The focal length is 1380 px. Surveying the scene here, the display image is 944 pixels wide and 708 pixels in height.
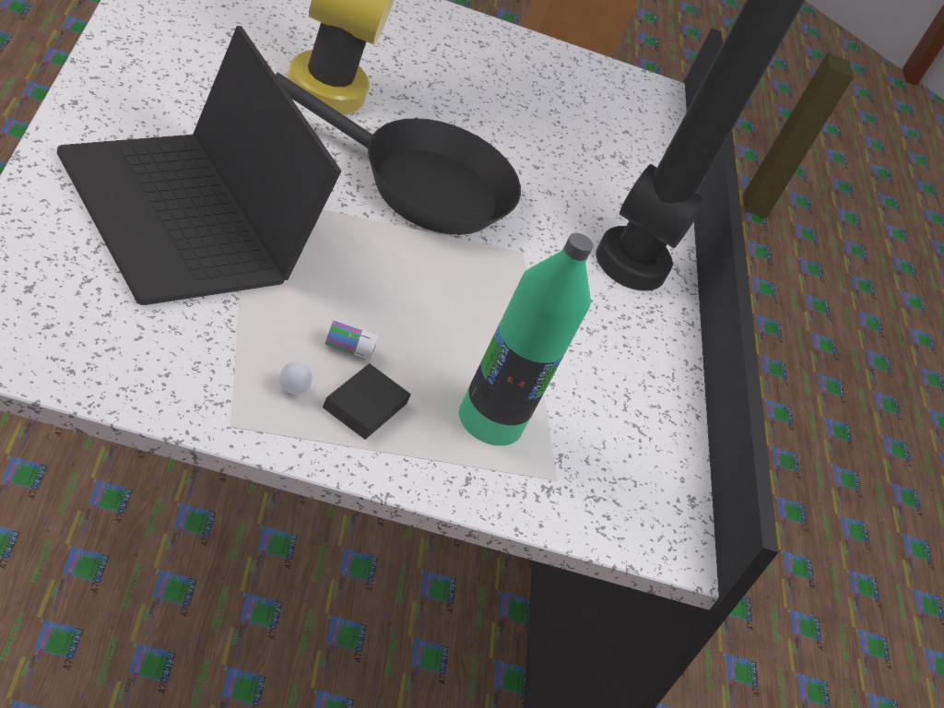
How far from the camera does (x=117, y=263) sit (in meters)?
1.744

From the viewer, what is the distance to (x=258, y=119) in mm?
1836

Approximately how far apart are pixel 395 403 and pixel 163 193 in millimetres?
447

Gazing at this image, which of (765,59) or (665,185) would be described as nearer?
(765,59)

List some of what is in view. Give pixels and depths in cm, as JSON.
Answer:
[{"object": "box", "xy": [366, 401], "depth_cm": 169.7}, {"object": "pan", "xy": [430, 169], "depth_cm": 211.1}]

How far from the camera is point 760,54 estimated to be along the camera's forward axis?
1.821m

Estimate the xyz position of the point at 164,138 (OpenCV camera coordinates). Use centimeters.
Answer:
(-43.2, -30.2, 193.8)

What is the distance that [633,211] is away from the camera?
201.0cm

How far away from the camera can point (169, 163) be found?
74.95 inches

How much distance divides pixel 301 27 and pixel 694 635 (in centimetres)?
118.9

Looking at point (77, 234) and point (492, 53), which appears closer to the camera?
point (77, 234)

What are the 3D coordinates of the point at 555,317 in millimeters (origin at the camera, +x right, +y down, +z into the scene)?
(96, -42, 1594)

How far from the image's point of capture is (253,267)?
1.810 metres

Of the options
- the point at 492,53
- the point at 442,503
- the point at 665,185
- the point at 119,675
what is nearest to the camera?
the point at 442,503

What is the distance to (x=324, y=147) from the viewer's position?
173.6 cm

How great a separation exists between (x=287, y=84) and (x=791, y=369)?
5.608ft

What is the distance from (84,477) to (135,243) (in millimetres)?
781

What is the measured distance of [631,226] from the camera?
6.712ft
